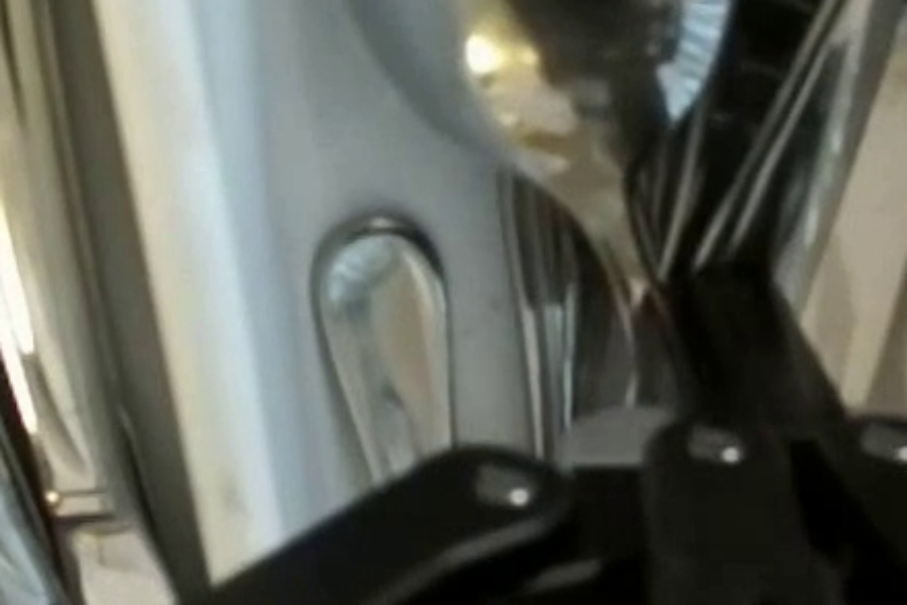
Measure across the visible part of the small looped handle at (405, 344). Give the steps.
Physical size: about 1.5 cm
Endpoints: (326, 352), (449, 340)
Apparent size = sqrt((449 - 326)^2 + (352 - 340)^2) = 124 px
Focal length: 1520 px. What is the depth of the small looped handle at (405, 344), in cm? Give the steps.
Distance from the camera = focal length * physical size / apparent size = 1520 * 1.5 / 124 = 18.4 cm
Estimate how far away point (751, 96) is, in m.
0.154
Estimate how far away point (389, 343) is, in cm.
17.0
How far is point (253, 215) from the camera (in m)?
0.147
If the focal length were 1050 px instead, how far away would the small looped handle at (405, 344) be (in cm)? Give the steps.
Distance from the camera = focal length * physical size / apparent size = 1050 * 1.5 / 124 = 12.7 cm
